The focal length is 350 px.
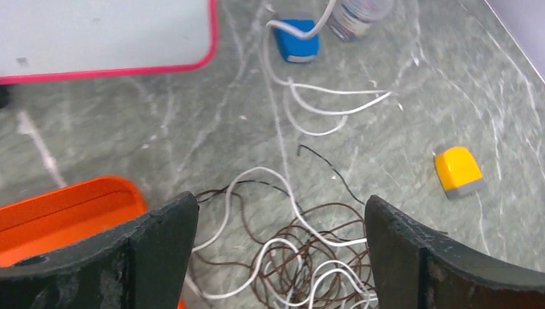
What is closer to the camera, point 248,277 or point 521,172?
point 248,277

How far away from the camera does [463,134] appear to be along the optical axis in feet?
1.350

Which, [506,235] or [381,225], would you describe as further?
[506,235]

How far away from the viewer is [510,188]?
1.329ft

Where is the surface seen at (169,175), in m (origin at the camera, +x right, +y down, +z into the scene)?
(-0.089, 0.018, 0.307)

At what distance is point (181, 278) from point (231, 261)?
0.172 meters

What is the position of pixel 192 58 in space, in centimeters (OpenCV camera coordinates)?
(-6.7, -8.1, 29.9)

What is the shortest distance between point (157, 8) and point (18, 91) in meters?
0.138

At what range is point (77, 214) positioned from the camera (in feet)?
0.905

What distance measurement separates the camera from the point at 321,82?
1.246 feet

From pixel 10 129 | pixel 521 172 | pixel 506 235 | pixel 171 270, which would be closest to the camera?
pixel 171 270

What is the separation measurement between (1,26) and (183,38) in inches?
4.73

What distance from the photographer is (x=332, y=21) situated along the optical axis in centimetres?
39.7

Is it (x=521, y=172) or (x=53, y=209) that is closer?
(x=53, y=209)

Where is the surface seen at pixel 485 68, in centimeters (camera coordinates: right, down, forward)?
(29.4, -11.9, 46.0)

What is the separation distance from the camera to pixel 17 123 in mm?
289

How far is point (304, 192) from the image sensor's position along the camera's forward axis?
0.334 metres

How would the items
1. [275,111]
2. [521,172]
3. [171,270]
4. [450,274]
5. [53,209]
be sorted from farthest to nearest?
[521,172] → [275,111] → [53,209] → [171,270] → [450,274]

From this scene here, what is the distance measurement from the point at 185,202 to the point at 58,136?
0.710ft

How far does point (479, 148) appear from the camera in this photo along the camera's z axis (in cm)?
41.2

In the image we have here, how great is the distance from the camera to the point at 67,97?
12.04 inches

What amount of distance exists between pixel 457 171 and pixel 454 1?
0.910ft

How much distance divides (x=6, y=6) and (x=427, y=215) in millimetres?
400
